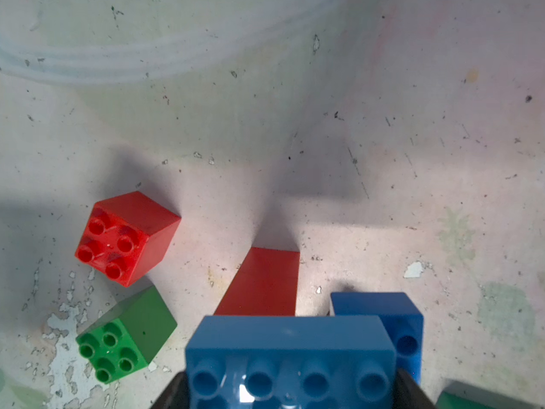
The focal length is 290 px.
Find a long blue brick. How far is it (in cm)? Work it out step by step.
Position in the image: (293, 381)
Edges: (189, 383), (393, 383)
Size in pixels = 393 − 189 = 204 px
Physical size ≈ 5.4 cm
Distance from the camera = focal length × physical size / size in pixels = 290 × 5.4 / 204 = 7.7 cm
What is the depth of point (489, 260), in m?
0.18
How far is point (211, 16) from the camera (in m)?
0.17
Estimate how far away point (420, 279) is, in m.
0.19
